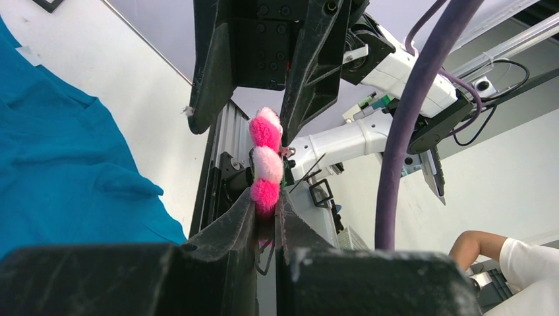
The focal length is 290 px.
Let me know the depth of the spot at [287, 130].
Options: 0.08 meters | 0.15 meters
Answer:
0.15 meters
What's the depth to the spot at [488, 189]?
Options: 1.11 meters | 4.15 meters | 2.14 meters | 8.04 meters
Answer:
2.14 meters
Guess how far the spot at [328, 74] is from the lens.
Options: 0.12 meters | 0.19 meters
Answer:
0.19 meters
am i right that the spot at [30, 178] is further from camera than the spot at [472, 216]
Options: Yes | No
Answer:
No
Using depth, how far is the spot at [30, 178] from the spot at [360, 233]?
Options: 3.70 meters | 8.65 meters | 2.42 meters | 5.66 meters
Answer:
2.42 meters
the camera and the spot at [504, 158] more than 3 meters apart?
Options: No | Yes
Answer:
No
